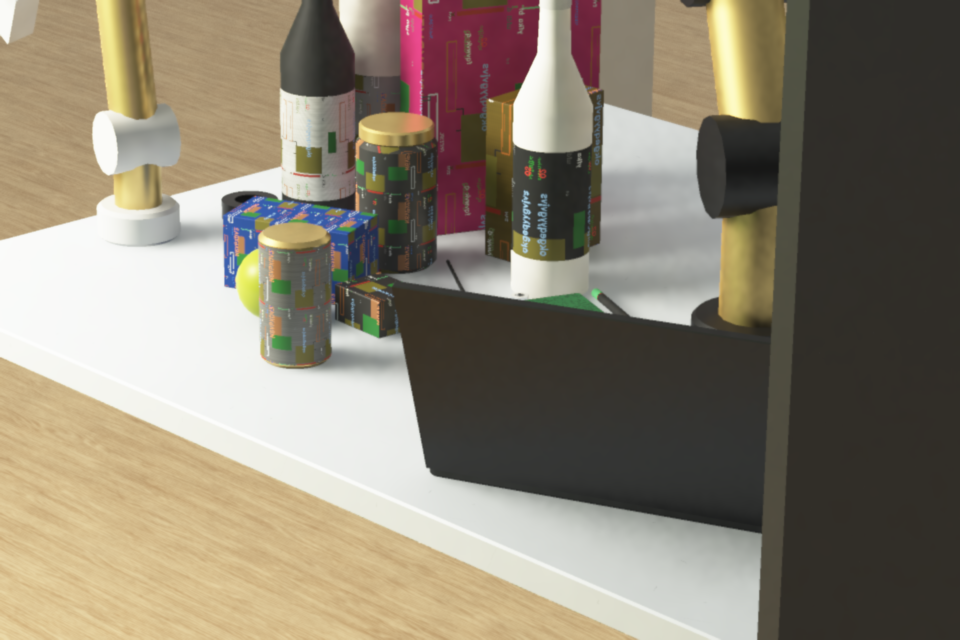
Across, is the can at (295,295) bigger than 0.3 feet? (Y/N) N
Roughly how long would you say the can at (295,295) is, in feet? Somewhere around 0.4 feet.
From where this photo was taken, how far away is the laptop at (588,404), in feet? Depth: 8.1 feet.
